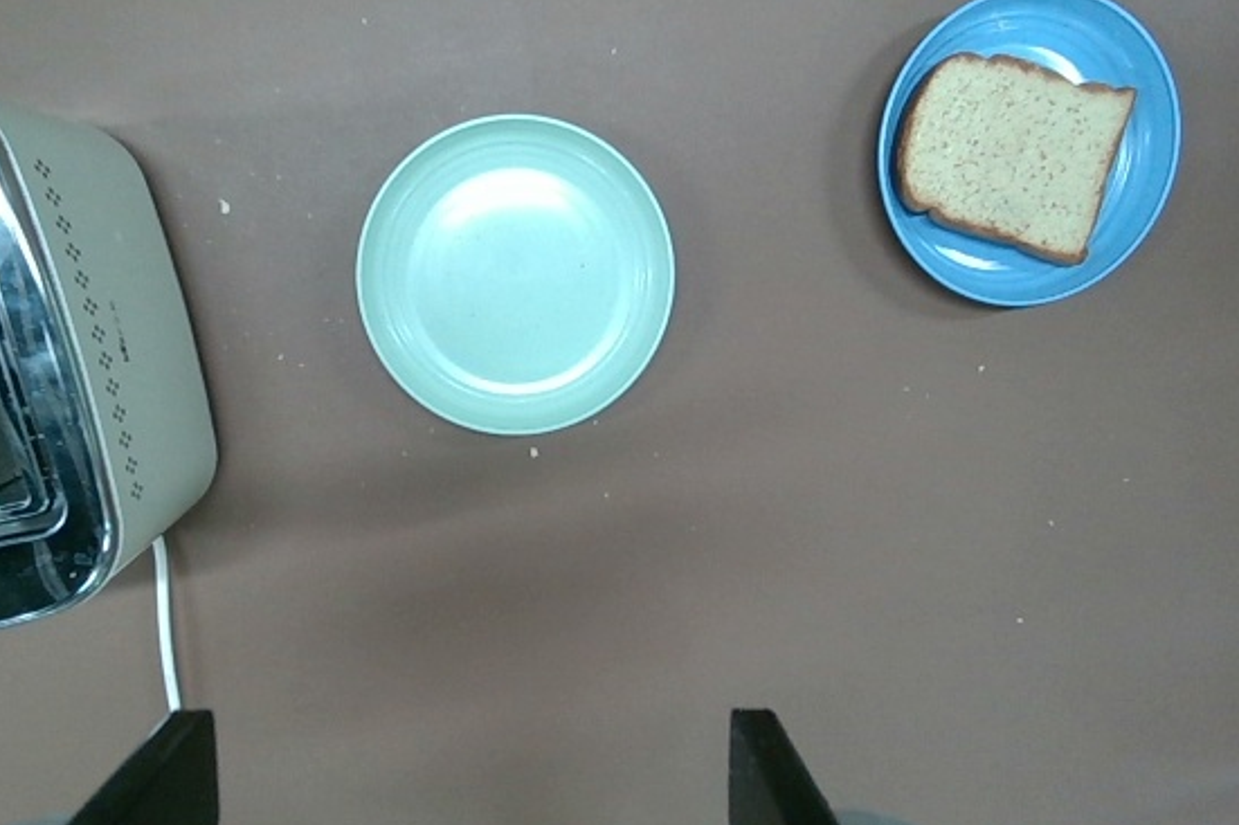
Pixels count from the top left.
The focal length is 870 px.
[request] Of the two objects the blue plate at (1060, 28) and the bread slice at (1006, 142), which is shorter lengthwise in real life?
[reply] bread slice
[request] camera fixed. does the blue plate at (1060, 28) move left or right to get centred horizontally?
[reply] left
